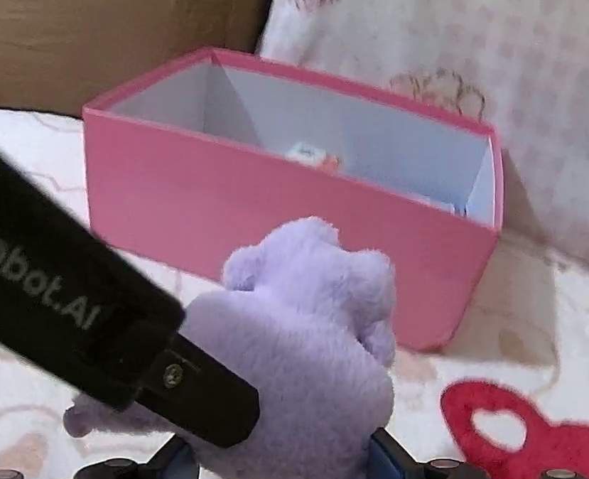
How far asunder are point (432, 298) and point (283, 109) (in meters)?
0.264

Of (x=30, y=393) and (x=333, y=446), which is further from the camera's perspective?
(x=30, y=393)

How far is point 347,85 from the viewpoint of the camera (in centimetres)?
47.9

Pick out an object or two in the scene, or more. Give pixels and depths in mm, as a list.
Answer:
- box (282,199): 326 mm
- plush (310,369): 129 mm

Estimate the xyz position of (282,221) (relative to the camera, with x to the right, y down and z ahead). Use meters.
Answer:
(-0.008, -0.012, 0.335)

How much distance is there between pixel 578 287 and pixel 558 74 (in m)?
0.200

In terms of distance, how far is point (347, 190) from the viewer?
31.0 cm

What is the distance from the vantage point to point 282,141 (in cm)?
52.7

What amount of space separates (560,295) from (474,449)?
0.686 feet

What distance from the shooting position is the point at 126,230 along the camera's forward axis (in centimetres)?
38.1

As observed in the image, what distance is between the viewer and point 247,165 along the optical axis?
32.1 cm

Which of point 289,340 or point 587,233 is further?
point 587,233

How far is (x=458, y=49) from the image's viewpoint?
0.459m

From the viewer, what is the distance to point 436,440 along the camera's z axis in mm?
286

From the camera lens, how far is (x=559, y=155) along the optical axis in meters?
0.453

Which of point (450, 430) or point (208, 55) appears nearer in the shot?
point (450, 430)

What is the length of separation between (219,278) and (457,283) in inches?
6.52

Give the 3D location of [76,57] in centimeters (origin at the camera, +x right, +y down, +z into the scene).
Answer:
(-23.8, -21.0, 53.1)
